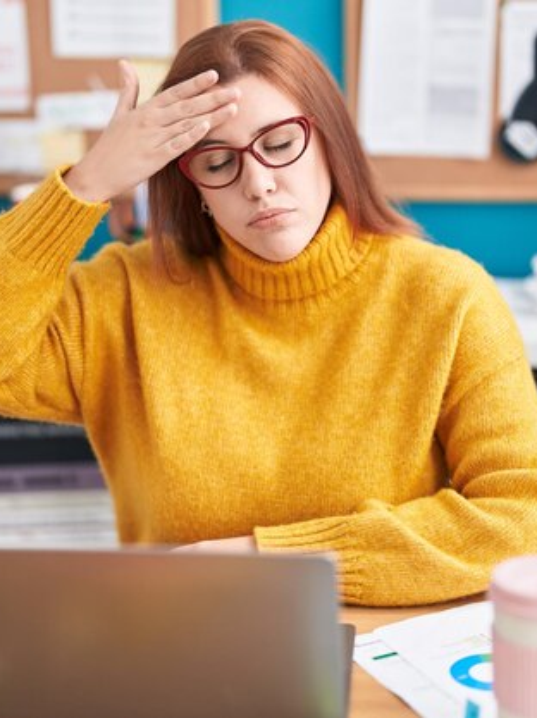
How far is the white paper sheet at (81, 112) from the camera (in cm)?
272.3
